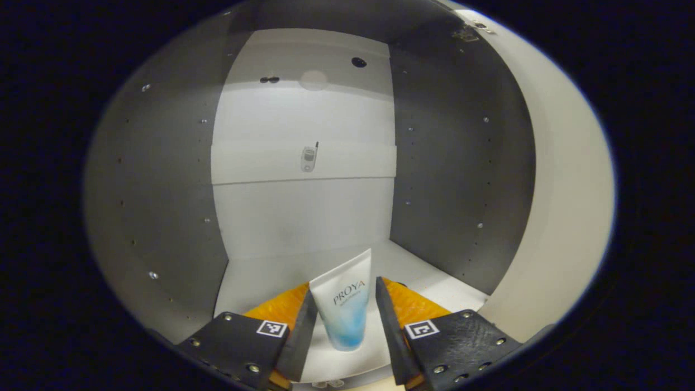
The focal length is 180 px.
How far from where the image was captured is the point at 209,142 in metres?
0.221

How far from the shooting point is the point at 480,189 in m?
0.192

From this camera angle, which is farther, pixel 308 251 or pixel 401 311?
pixel 308 251

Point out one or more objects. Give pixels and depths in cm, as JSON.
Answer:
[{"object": "cabinet", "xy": [304, 217], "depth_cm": 32.3}, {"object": "tube", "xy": [346, 306], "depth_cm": 10.6}]

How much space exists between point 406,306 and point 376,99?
414mm

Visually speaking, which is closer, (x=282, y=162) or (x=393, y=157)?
(x=282, y=162)

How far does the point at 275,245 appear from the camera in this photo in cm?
30.8

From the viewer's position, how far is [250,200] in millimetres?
278

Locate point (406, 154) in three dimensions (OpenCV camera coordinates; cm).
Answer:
(12.0, -9.5, 34.1)

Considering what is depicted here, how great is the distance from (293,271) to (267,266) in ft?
0.172

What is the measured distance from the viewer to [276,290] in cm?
21.7

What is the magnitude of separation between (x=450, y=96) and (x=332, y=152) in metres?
0.242

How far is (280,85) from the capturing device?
0.263 meters

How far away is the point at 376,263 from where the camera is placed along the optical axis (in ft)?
1.010

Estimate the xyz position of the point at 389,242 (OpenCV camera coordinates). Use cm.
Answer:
(9.9, 12.5, 39.6)

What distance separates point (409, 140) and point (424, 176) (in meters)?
0.090

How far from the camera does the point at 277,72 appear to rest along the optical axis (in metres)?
0.253

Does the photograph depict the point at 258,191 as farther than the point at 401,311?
Yes
